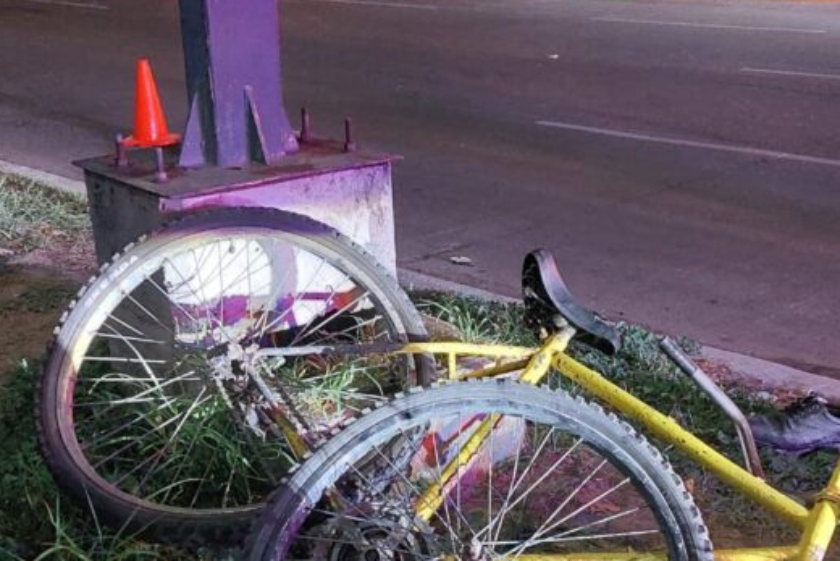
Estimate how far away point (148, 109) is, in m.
5.340
